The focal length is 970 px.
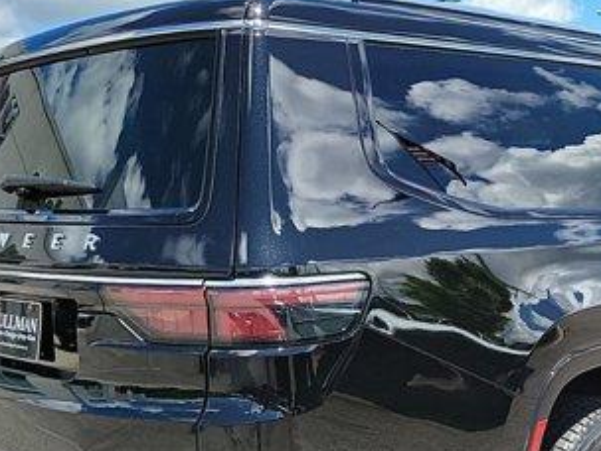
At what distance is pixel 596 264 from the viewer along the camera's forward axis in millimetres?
2827

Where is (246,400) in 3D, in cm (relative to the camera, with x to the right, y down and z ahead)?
(-12, 40, 224)

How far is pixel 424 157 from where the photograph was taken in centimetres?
262

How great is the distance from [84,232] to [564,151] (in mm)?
1450

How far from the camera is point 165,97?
260cm

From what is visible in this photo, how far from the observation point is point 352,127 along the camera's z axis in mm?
2520

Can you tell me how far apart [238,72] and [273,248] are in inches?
18.2

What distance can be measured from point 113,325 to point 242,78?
68 centimetres

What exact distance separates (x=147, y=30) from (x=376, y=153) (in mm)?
697

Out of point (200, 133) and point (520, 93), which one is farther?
point (520, 93)

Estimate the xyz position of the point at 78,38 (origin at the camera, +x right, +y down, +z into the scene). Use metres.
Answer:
(-0.63, -0.53, 2.99)

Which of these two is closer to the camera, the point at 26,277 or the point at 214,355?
the point at 214,355

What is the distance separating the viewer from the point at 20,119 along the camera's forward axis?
10.4ft

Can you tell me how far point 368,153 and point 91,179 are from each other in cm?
74

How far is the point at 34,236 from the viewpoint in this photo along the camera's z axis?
9.04ft

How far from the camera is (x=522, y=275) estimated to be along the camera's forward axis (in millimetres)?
2629

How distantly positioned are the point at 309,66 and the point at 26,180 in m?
0.88

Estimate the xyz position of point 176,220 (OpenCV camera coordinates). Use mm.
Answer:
(-292, -9, 2408)

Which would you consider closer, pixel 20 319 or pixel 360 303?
pixel 360 303

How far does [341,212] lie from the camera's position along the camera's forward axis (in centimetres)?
240

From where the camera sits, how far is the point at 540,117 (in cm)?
297
